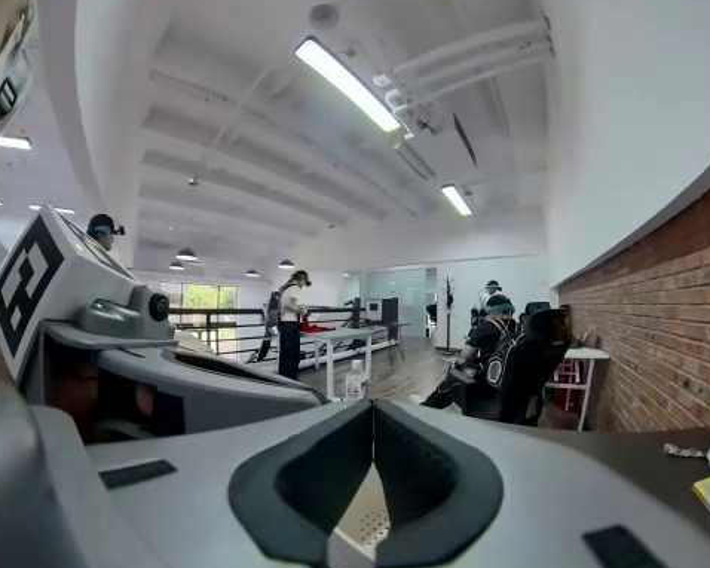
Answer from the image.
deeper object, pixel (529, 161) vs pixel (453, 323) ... pixel (453, 323)
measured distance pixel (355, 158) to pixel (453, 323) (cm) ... 394
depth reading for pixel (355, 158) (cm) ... 352
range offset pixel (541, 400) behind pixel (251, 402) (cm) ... 96
